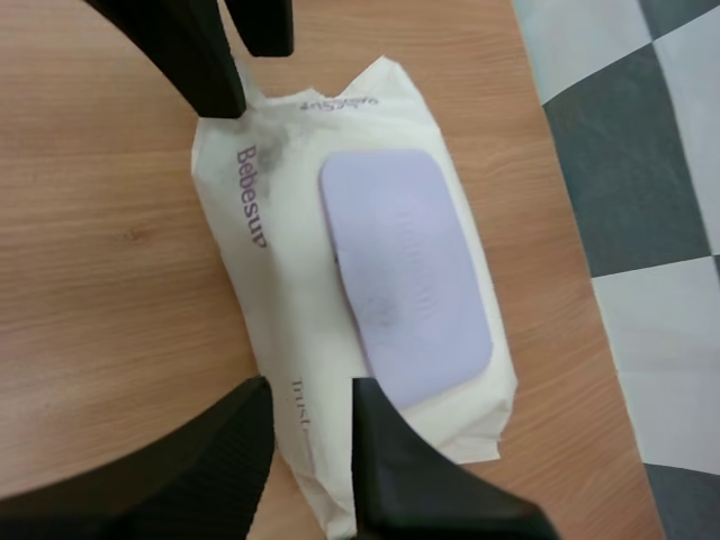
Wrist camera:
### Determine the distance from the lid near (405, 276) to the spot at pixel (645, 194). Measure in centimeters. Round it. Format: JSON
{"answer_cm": 24}

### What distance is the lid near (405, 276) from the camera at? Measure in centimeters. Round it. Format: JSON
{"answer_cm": 19}

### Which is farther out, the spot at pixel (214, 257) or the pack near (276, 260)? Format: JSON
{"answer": "spot at pixel (214, 257)"}

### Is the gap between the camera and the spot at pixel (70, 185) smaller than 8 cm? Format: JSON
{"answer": false}

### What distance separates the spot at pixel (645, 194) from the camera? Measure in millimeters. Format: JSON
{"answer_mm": 323}

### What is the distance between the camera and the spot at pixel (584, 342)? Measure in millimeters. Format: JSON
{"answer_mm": 347}

